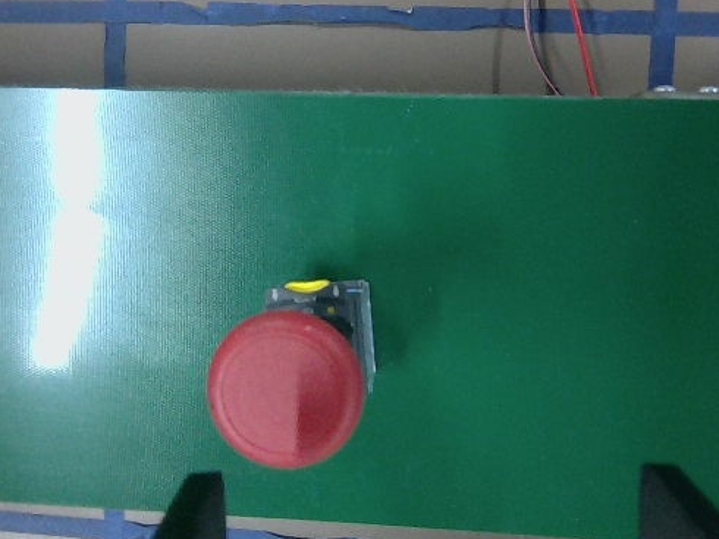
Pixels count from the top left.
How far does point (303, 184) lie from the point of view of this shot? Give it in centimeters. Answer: 22.7
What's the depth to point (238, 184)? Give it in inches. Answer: 9.0
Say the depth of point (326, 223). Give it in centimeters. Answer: 22.8
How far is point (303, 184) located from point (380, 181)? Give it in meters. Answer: 0.026
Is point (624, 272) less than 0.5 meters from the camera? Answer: yes
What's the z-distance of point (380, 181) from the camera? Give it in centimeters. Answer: 22.3
